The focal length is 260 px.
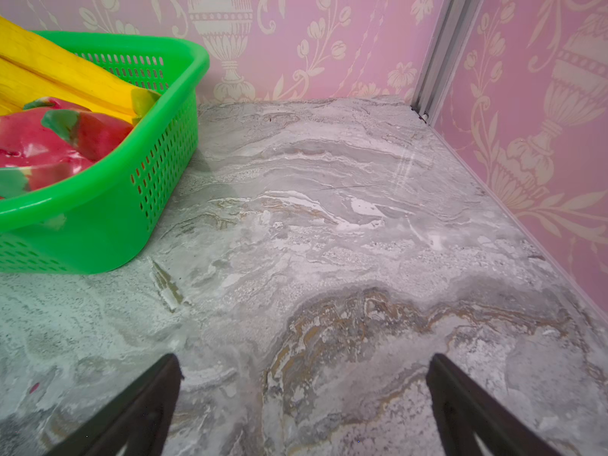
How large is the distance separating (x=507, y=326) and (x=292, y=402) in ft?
0.513

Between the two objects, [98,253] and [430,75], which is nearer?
[98,253]

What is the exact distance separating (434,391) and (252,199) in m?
0.210

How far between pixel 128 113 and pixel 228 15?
18.3cm

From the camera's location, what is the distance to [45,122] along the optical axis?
14.7 cm

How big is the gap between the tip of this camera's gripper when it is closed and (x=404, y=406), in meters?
0.094

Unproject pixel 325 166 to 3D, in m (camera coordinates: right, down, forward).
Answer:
(0.025, -0.067, 0.298)

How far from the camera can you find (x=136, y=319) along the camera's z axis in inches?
7.02

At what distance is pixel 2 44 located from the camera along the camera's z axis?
0.716ft

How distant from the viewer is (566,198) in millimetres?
263

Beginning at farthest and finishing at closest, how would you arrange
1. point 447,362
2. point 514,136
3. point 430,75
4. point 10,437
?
point 430,75 → point 514,136 → point 10,437 → point 447,362

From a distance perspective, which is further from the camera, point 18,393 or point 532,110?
point 532,110

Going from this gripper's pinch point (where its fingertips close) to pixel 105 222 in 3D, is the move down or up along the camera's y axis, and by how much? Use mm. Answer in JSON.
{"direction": "up", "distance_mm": 53}

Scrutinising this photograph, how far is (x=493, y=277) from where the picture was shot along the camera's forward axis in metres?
0.210

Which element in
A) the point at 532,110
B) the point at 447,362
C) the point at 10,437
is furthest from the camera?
the point at 532,110

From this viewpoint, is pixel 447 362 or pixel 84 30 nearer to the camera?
pixel 447 362

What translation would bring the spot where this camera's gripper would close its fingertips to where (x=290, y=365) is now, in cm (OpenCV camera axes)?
(-0.8, 3.2, 6.7)

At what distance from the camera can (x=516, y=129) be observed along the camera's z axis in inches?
12.05

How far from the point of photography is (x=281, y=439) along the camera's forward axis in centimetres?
14.0

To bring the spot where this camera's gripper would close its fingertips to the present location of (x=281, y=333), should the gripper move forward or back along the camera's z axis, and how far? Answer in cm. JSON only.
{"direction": "forward", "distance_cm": 8.0}

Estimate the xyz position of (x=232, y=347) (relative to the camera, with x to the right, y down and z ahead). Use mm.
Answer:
(-47, 73, 169)

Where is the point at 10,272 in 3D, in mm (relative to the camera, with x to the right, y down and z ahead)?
(-222, 31, 190)

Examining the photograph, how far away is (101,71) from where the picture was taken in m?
0.250

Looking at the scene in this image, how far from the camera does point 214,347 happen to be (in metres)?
0.169

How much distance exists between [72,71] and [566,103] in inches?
19.10

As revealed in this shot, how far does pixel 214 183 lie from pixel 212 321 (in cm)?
14.4

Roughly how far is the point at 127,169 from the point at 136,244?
0.080 metres
